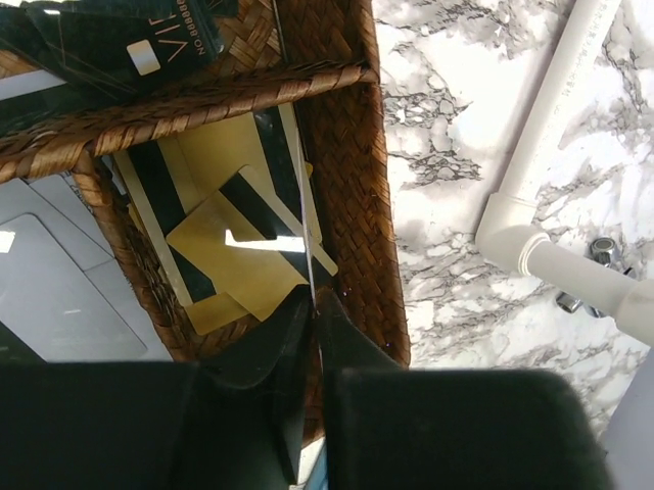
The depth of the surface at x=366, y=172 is 15.8 cm.
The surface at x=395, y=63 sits 22.3 cm from the camera.
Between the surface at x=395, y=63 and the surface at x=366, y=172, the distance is 10.0 cm.
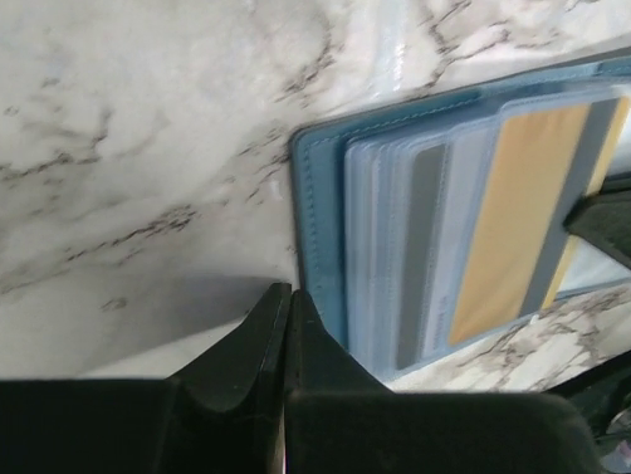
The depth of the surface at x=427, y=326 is 16.9 cm.
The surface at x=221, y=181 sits 12.2 cm from the camera.
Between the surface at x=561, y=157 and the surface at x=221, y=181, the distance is 10.3 cm.
